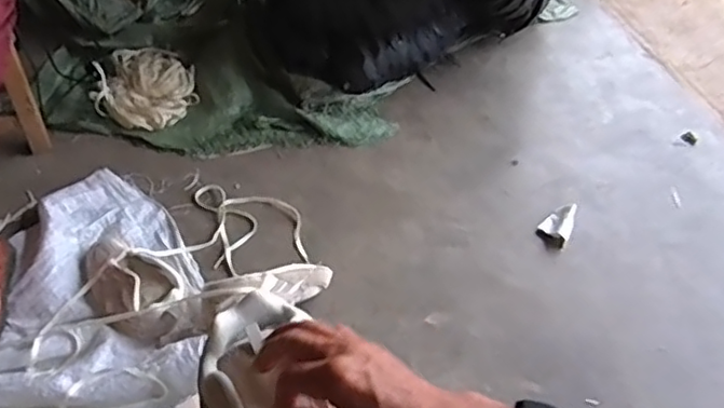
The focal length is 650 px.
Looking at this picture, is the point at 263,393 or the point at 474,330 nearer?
the point at 263,393

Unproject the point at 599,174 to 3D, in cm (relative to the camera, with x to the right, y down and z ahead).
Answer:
(58.4, -6.8, 167.8)

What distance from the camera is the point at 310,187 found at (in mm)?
1574

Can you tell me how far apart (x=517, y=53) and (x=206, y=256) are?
4.029ft

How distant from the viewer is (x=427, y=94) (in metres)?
1.903

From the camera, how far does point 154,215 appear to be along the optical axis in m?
1.458

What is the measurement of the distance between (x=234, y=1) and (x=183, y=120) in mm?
483

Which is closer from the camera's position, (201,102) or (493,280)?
(493,280)

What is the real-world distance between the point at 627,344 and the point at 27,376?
114.5 cm

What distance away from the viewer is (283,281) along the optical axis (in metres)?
1.181

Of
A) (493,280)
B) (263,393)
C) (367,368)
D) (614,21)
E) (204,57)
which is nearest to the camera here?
(367,368)

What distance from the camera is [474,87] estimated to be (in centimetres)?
194.7

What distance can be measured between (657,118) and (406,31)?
74.4cm

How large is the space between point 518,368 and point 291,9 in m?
1.143

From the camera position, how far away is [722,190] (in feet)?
5.548

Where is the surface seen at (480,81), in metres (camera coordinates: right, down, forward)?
(0.340, -0.350, 1.981)

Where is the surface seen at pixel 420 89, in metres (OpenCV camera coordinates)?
(0.161, -0.321, 1.925)

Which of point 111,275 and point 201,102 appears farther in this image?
point 201,102

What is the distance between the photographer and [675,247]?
153.2 centimetres

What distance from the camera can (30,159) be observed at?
1.547 meters

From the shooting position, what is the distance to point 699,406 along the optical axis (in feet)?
4.043

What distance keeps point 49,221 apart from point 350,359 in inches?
46.21

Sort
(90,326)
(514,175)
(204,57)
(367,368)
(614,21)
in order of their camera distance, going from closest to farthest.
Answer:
1. (367,368)
2. (90,326)
3. (514,175)
4. (204,57)
5. (614,21)
